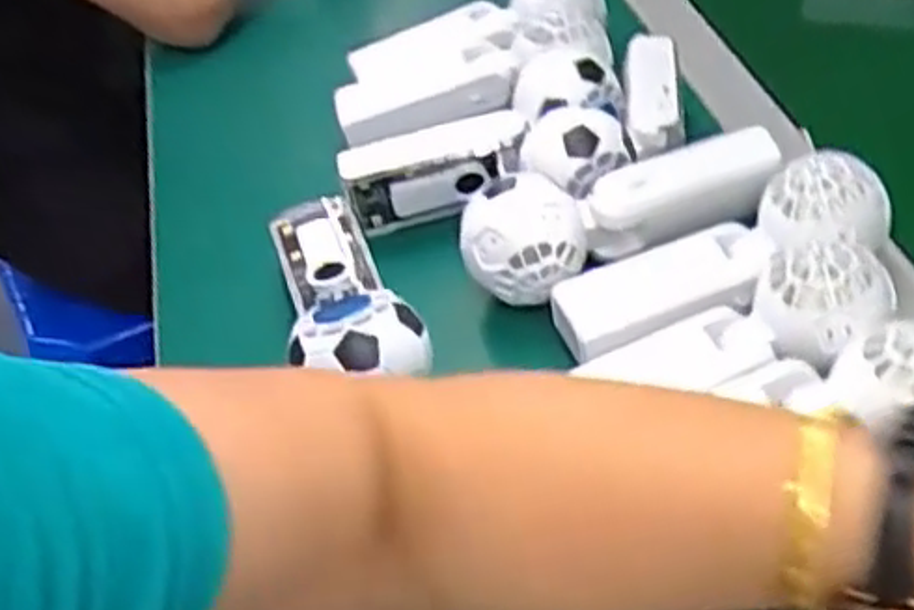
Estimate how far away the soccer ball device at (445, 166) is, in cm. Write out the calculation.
Edges: (339, 180), (529, 129)
Actual span ≈ 10.7 cm
Apparent span = √((529 - 339)² + (180 - 129)²) = 197 px
Focal length ≈ 1040 px
Distance from the camera = focal length · actual span / apparent span = 1040 · 10.7 / 197 = 56.5 cm
